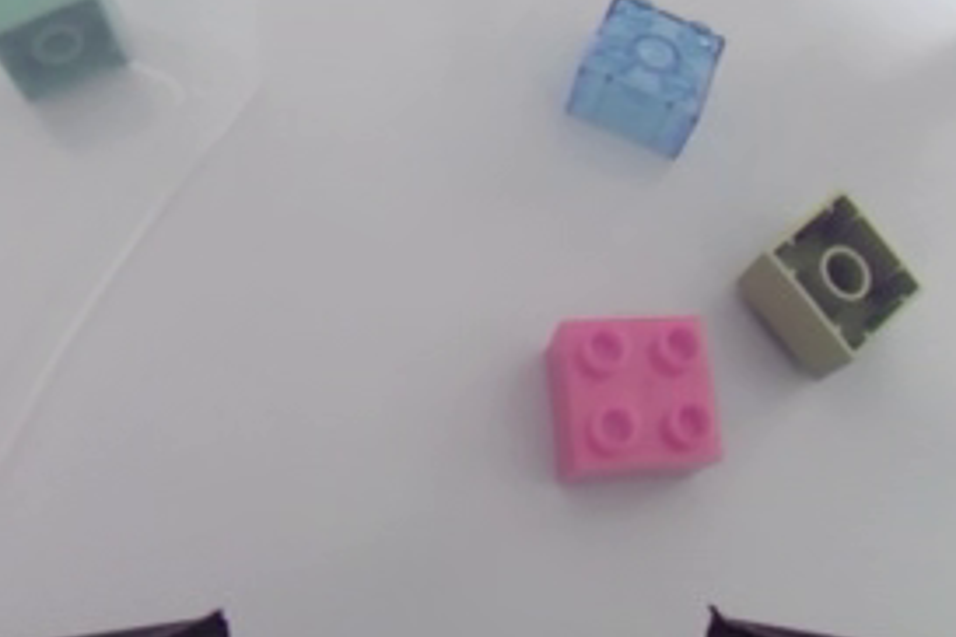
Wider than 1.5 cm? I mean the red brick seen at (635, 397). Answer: Yes.
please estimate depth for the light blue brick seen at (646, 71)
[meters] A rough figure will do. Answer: Approximately 0.18 m.
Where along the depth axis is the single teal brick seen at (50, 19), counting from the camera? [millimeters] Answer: Approximately 164 mm.
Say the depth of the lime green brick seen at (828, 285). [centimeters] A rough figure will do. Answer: Approximately 16 cm.
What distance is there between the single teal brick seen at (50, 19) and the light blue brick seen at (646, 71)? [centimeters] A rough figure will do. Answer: Approximately 15 cm.
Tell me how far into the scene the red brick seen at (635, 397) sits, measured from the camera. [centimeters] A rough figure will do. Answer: Approximately 16 cm.
